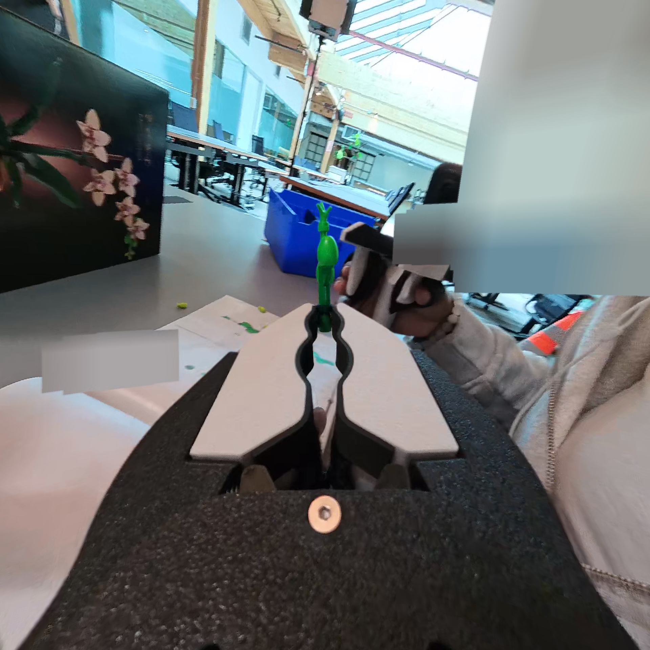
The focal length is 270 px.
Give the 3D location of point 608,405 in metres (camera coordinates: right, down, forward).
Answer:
(0.212, 0.060, 0.205)

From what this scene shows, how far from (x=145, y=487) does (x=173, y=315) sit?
251 mm

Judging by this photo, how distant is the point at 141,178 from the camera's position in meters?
0.31

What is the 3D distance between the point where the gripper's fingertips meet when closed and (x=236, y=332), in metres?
0.17

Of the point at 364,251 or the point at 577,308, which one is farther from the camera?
the point at 577,308

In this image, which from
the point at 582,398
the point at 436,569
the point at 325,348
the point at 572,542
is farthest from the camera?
the point at 325,348

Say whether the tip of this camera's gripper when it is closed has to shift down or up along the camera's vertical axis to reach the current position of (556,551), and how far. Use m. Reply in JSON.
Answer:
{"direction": "down", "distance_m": 0.049}

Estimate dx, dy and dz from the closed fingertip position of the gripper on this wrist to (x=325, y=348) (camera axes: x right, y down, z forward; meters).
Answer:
(0.001, 0.036, 0.170)

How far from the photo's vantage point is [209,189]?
3.79 metres

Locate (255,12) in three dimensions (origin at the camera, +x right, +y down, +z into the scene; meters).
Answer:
(-1.235, -5.555, 4.840)

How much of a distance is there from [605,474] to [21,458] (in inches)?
12.74

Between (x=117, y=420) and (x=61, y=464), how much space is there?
0.101 feet

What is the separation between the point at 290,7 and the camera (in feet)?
14.43

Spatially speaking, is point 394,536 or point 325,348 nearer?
point 394,536

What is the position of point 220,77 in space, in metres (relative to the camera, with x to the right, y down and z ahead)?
(-1.862, -4.409, 4.862)

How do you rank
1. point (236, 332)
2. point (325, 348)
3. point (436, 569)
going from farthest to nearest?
point (325, 348)
point (236, 332)
point (436, 569)

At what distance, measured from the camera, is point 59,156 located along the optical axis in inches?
8.84

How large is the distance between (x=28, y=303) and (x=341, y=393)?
293mm

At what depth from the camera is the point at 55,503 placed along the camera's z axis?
0.12 metres

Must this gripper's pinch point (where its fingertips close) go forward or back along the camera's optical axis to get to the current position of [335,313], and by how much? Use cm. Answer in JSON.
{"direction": "back", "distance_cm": 2.5}

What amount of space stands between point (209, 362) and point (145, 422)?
0.07 meters

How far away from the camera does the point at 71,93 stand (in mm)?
215

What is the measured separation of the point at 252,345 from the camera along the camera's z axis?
9.8cm

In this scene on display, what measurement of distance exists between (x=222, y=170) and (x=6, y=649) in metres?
4.31

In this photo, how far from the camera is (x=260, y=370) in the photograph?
0.09 m

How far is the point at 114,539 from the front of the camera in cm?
5.0

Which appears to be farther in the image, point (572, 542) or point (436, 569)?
point (572, 542)
